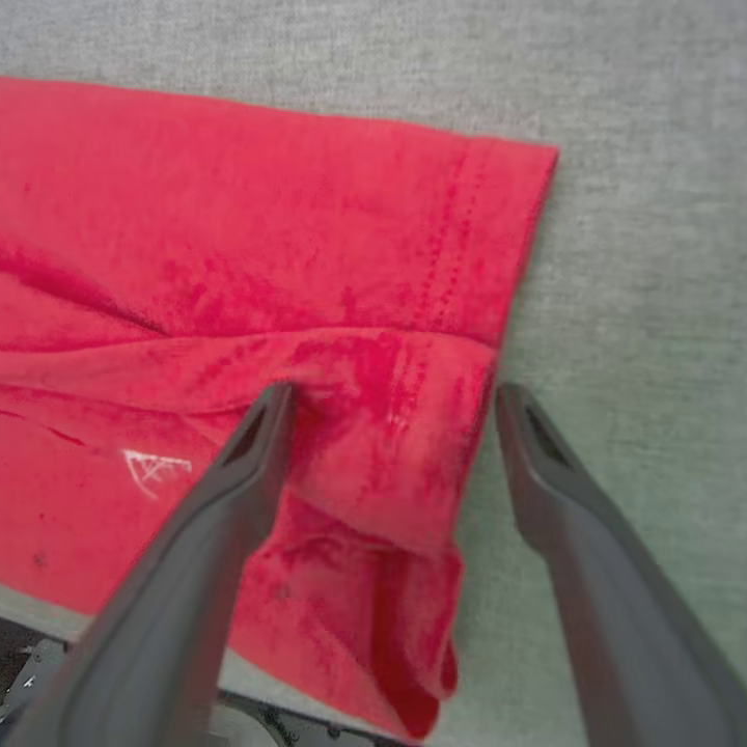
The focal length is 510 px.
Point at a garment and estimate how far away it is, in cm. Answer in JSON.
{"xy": [141, 238], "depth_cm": 12.3}
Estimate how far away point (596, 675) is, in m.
0.063
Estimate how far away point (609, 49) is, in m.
0.101
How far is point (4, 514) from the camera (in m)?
0.145
